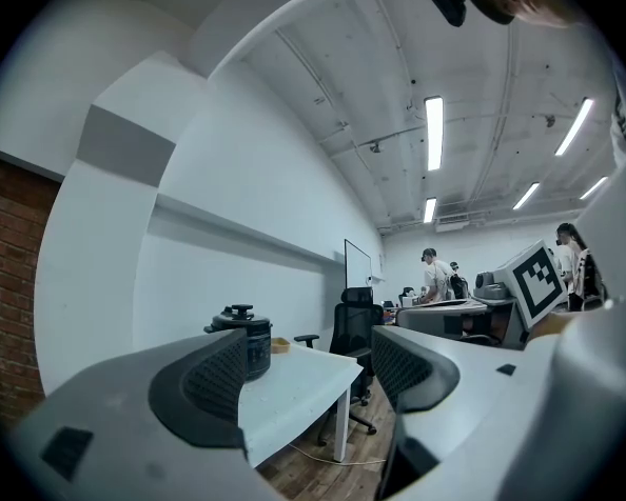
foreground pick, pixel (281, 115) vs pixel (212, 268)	Pixel (212, 268).
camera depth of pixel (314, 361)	0.70 metres.
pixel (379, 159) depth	2.46 metres.
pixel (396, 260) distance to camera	4.72 metres.
